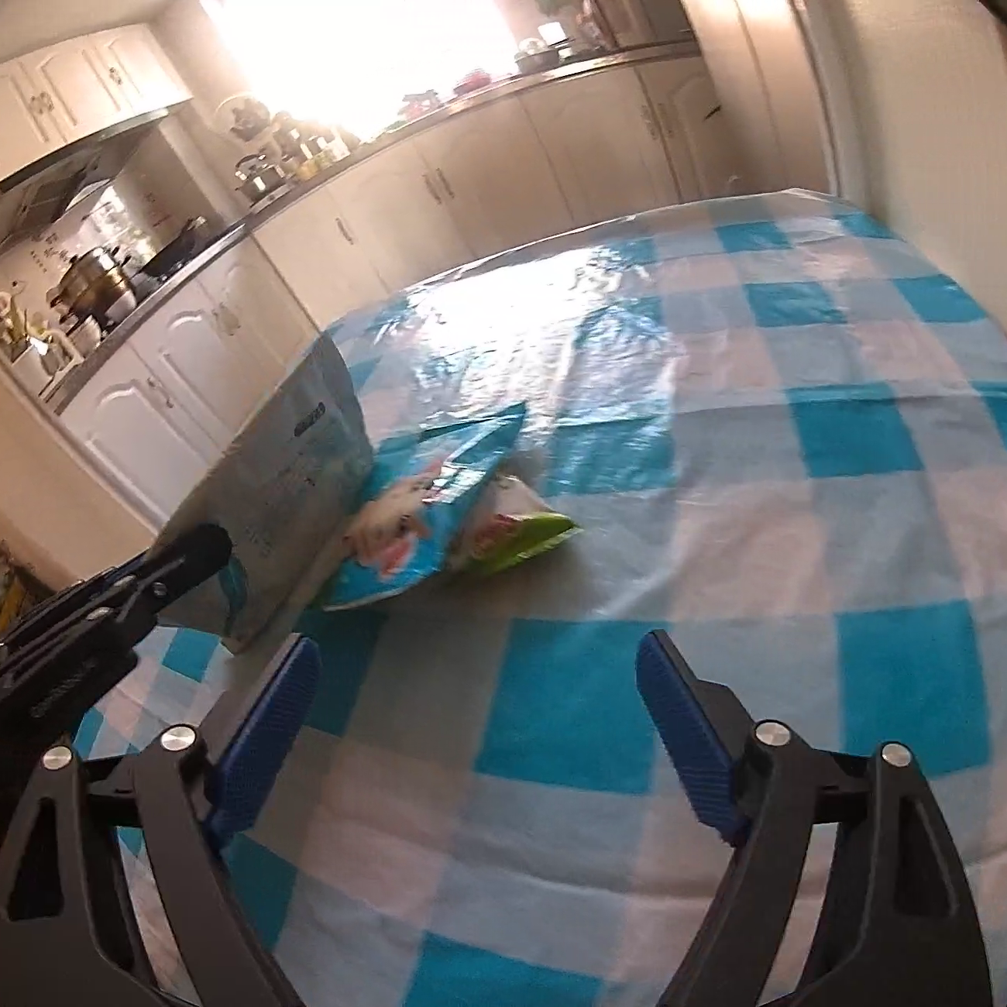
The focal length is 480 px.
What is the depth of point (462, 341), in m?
0.327
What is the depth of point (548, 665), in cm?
15.1
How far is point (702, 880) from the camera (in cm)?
8.8
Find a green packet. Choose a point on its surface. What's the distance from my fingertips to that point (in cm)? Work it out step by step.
Where the fingertips would meet: pixel (486, 645), depth ≈ 12.9 cm
Green packet: pixel (511, 526), depth ≈ 17.5 cm
Forward = object depth − fingertip depth = 17.5 − 12.9 = 4.6 cm
Right of the fingertips ≈ 1.0 cm
Down from the fingertips ≈ -3.2 cm
Total distance = √(forward² + right² + down²) = √(4.6² + 1.0² + (-3.2)²) = 5.7 cm
